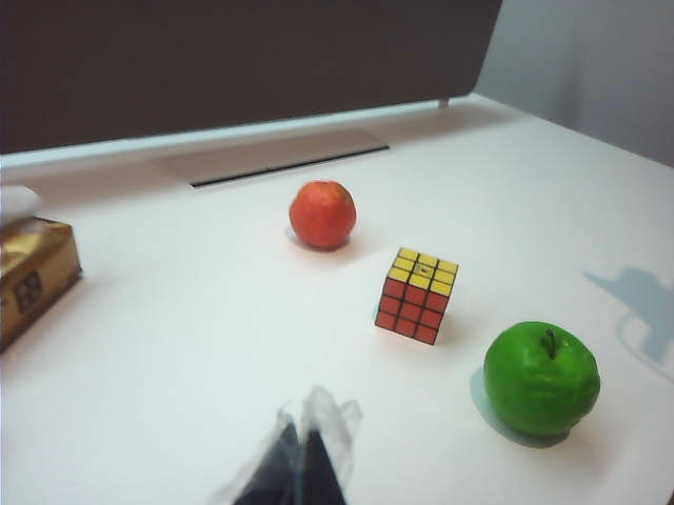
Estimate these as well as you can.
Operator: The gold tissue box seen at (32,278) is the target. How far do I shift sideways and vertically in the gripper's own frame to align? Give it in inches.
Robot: 9.2 to the left, then 4.6 down
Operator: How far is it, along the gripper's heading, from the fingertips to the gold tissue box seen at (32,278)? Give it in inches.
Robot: 9.7
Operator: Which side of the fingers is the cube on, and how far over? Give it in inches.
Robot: 2.7 to the right
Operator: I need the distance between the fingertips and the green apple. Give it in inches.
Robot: 11.0
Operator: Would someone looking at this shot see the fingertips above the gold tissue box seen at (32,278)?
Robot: no
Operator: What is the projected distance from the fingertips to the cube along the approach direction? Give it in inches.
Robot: 10.9
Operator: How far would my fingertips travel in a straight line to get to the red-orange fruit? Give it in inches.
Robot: 16.2
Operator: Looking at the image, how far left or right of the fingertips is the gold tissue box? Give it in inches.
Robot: 9.2 to the left
